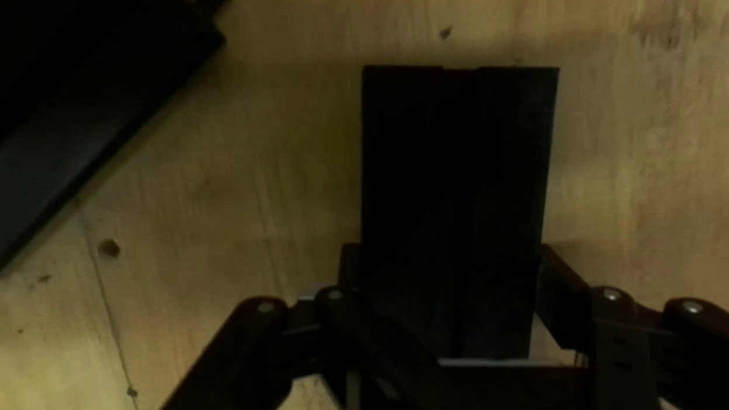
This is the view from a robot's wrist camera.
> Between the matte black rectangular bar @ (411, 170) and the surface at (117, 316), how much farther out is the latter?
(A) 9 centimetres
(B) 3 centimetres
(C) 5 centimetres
C
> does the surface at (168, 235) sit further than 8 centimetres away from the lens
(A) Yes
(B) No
A
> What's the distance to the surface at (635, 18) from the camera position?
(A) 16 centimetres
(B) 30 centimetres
A
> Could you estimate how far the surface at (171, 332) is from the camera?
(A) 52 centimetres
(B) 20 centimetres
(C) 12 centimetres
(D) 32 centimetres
B
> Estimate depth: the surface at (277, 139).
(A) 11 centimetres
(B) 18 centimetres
B
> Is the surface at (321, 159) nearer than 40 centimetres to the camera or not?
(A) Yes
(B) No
A
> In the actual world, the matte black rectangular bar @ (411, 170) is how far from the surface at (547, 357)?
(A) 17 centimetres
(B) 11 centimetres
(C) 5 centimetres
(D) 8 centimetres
B
